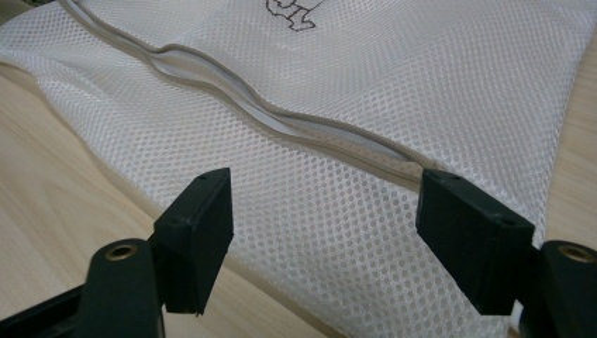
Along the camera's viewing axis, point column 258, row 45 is 218 millimetres out.
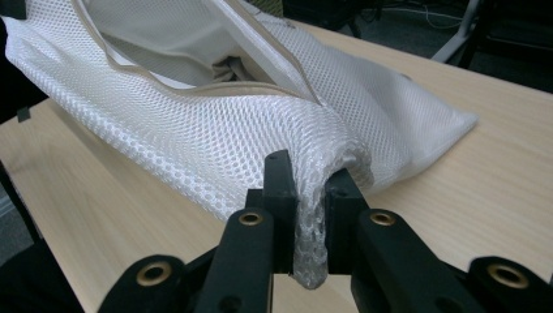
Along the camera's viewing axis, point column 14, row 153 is 487 millimetres out.
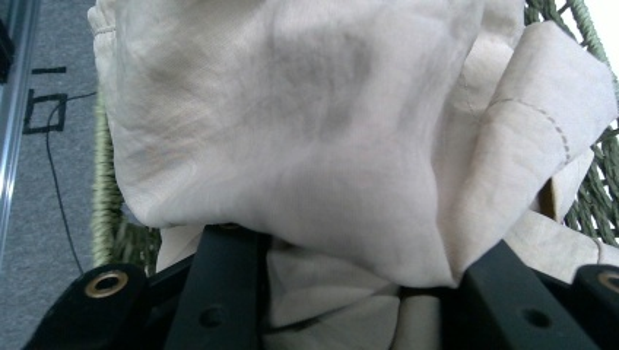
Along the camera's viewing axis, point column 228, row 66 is 77 millimetres out.
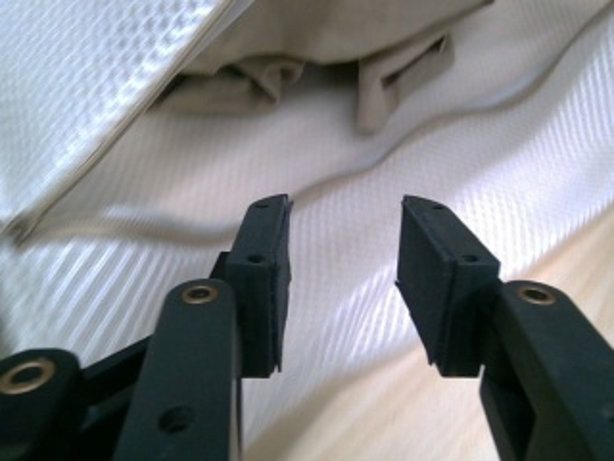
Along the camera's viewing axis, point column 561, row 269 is 182 millimetres out.
